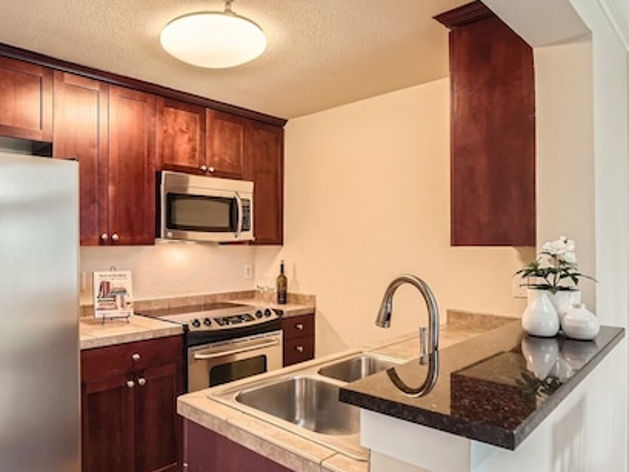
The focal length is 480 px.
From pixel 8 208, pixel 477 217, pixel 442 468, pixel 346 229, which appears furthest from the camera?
pixel 346 229

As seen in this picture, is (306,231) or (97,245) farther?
(306,231)

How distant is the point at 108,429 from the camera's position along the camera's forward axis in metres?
2.22

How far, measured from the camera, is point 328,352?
136 inches

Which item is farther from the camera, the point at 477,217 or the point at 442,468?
the point at 477,217

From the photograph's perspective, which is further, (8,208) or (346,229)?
(346,229)

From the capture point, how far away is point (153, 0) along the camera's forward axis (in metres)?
1.84

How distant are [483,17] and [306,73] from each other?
97 cm

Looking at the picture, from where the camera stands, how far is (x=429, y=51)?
251 centimetres

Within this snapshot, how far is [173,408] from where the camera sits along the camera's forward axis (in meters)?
2.49

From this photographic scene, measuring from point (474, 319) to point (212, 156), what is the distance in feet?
6.29

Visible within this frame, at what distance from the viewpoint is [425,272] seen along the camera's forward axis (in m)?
3.01

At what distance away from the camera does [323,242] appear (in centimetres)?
351

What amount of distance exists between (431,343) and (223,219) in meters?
2.04

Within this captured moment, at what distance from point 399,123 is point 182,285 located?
1831 mm

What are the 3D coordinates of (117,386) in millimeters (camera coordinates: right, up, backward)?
(-986, -754, -2253)

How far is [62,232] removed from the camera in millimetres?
1943

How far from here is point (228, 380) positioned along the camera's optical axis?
2.75 metres

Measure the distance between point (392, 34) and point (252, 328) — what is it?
176 centimetres

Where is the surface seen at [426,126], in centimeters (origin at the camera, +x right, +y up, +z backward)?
(65, 65, -301)

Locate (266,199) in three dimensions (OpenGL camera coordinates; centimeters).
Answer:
(-38, 28, -363)

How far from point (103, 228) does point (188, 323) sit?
2.38 ft

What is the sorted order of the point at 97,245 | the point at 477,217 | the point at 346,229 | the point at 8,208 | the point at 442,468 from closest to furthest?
the point at 442,468 < the point at 8,208 < the point at 477,217 < the point at 97,245 < the point at 346,229
